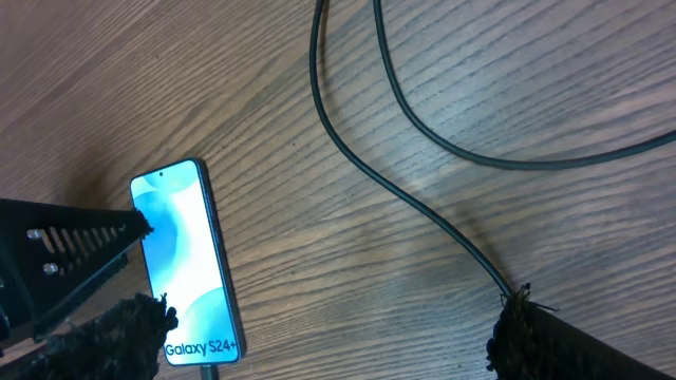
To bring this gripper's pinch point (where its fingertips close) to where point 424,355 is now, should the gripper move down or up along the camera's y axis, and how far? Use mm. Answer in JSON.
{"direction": "down", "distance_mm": 71}

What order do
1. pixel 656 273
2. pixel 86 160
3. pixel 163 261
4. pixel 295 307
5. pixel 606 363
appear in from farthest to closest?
pixel 86 160 > pixel 163 261 > pixel 295 307 > pixel 656 273 > pixel 606 363

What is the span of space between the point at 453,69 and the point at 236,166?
0.539 ft

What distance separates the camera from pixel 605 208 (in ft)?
0.599

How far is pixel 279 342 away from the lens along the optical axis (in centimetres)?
25.0

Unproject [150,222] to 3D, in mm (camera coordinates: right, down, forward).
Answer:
(-149, 27, 276)

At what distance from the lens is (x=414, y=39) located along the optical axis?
213 mm

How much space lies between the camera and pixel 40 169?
0.332 metres

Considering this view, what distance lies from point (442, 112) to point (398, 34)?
5.7 centimetres

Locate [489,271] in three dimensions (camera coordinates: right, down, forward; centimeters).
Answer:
(9.0, 4.9, 20.0)

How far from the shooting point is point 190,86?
0.270 metres

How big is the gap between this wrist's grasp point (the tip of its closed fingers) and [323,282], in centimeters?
14.6

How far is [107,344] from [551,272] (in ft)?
0.687

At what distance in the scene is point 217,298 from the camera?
0.841 feet

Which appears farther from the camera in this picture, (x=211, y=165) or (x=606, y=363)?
(x=211, y=165)

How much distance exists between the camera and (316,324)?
0.240 meters

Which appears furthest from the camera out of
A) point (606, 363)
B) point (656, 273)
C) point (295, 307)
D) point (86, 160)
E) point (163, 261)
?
point (86, 160)

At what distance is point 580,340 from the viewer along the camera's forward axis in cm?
6.8

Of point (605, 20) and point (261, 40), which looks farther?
point (261, 40)

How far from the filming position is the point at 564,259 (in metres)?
0.190

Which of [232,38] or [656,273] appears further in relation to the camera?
[232,38]

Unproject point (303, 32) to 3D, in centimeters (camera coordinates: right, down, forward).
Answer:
(-2.2, -10.8, 23.7)

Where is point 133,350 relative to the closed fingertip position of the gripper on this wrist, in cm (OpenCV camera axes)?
(-4.7, 0.4, -1.5)

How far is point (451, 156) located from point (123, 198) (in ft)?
0.891

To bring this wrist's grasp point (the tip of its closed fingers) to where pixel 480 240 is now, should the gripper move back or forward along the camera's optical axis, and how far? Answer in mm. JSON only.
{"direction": "forward", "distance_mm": 109}

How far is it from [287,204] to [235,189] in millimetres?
45

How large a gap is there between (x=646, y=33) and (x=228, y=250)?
0.941 feet
